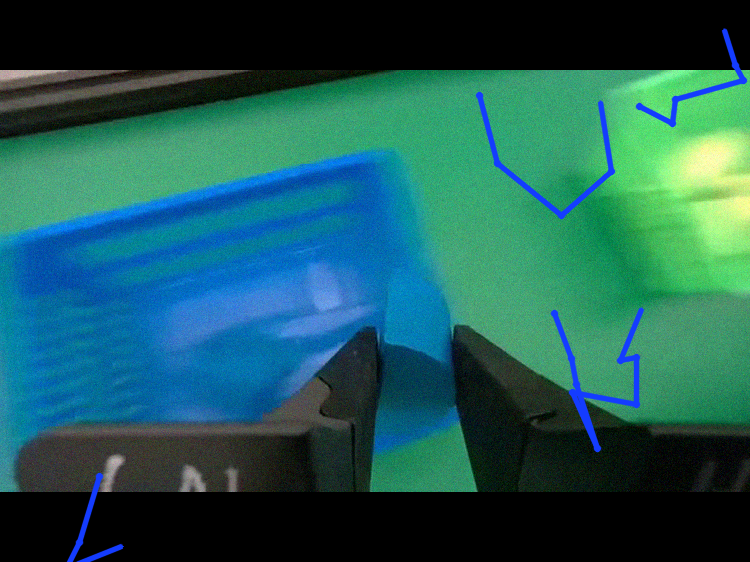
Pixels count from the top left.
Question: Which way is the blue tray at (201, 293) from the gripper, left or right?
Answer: left

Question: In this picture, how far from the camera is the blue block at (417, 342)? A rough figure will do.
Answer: 88 mm

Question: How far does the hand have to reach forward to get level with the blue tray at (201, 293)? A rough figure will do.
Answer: 81 mm

